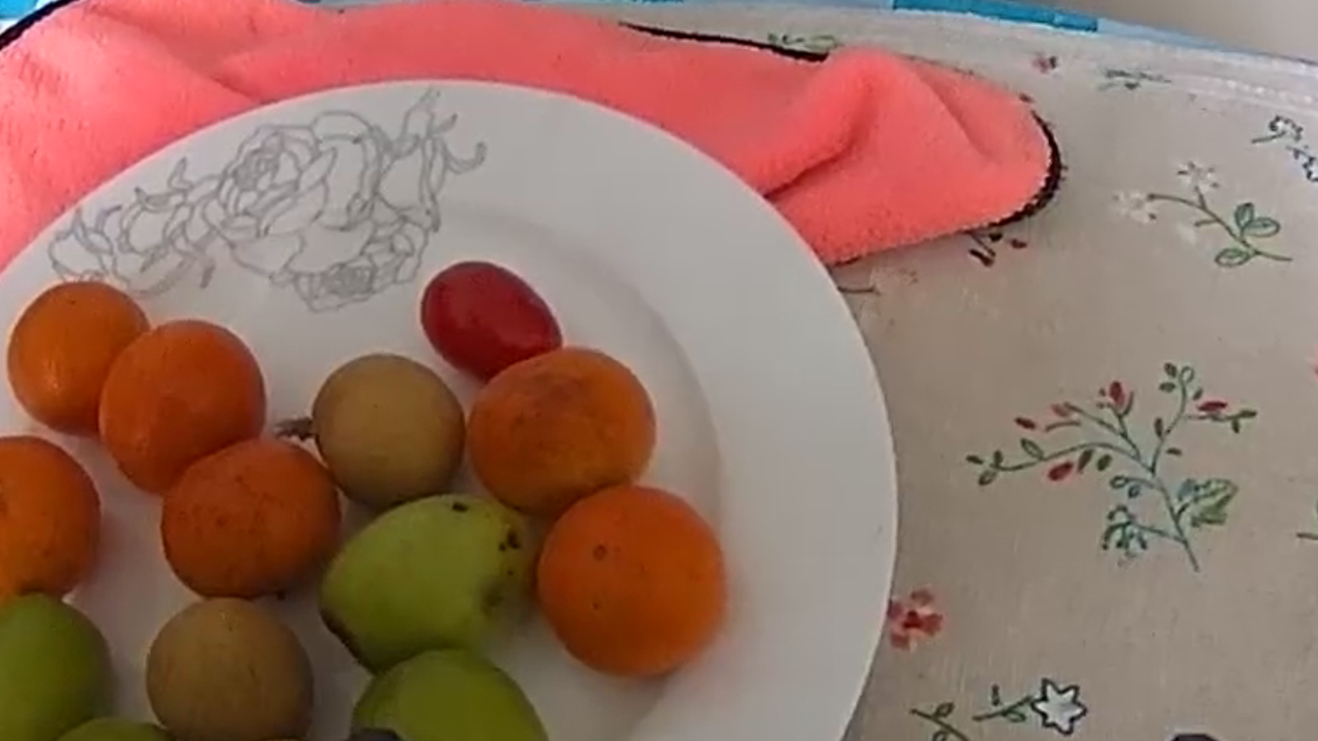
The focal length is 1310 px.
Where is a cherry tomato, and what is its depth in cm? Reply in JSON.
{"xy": [485, 315], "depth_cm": 23.3}
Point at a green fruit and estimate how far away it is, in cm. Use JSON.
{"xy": [474, 733], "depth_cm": 18.4}
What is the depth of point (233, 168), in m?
0.27
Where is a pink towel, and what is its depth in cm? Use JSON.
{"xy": [873, 149], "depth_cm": 27.3}
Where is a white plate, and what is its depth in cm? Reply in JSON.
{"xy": [299, 228], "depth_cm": 26.4}
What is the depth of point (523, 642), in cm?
21.3
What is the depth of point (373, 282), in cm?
25.9
